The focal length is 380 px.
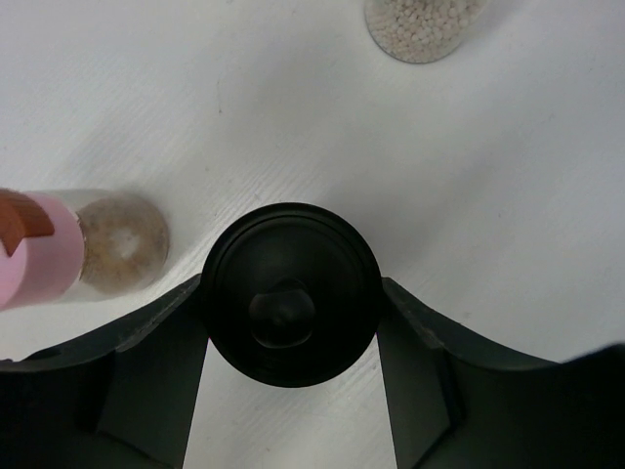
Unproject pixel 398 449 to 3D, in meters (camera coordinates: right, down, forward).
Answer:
(0.026, 0.059, 0.107)

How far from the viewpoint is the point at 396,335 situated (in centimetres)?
10.7

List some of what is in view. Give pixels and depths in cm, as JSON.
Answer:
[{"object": "black-capped bottle", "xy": [289, 293], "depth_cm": 10.4}]

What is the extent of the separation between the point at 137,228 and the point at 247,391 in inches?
4.60

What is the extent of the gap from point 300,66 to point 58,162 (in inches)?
6.31

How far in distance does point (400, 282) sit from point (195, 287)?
0.454ft

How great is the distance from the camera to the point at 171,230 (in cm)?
23.3

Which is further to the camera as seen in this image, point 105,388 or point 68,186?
point 68,186

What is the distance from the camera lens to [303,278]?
11.8 cm

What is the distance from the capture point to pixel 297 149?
0.231 m

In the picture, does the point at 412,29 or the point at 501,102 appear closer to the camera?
the point at 412,29

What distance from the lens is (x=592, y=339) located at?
0.753 ft

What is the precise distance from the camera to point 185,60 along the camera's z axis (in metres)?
0.231

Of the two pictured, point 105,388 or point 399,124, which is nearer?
point 105,388

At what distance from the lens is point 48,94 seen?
233mm

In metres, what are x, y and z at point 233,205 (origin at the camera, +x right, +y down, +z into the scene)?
(-0.045, -0.021, 0.232)

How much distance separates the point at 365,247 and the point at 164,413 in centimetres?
7.6

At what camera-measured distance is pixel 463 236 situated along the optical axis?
230mm
